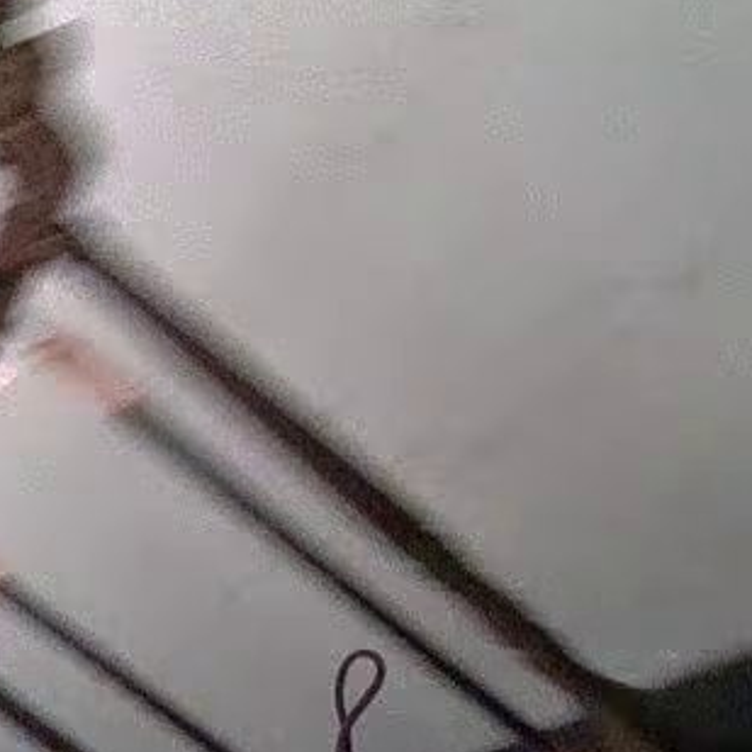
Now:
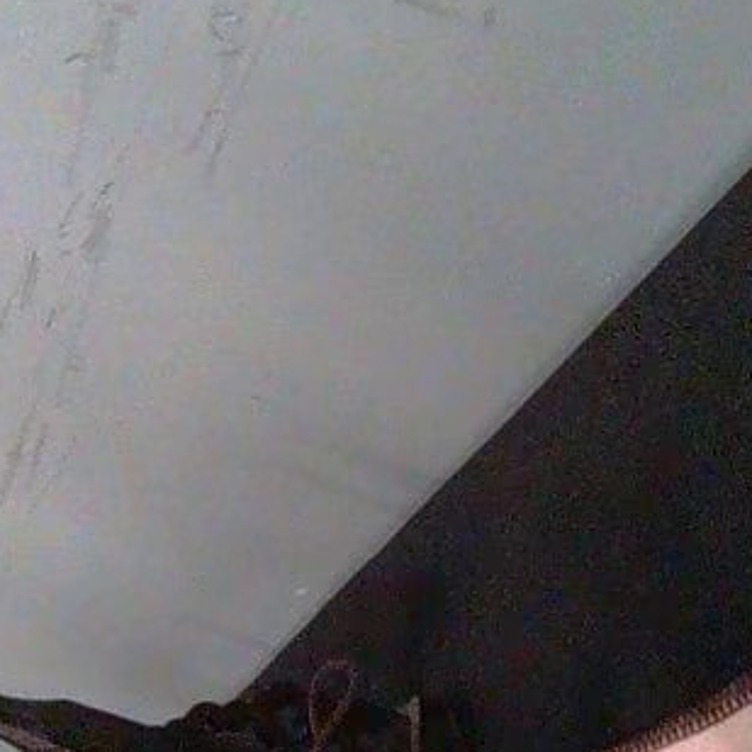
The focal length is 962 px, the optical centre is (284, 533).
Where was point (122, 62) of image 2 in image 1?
out of view
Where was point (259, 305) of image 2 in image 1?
out of view
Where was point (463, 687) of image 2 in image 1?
out of view
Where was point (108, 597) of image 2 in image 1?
hidden
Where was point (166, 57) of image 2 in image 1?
out of view
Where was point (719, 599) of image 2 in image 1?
out of view
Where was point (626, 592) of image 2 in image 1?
out of view
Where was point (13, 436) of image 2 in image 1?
[490, 429]
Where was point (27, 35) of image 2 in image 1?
[745, 87]
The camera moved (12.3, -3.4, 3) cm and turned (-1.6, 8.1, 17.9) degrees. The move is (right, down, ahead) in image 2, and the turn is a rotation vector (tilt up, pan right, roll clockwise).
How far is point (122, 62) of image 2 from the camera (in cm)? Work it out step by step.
Same point in image 1: out of view, so can't triangulate
Estimated depth ≈ 27.6 cm
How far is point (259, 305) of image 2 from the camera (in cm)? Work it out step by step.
Same point in image 1: out of view, so can't triangulate
Estimated depth ≈ 34.0 cm
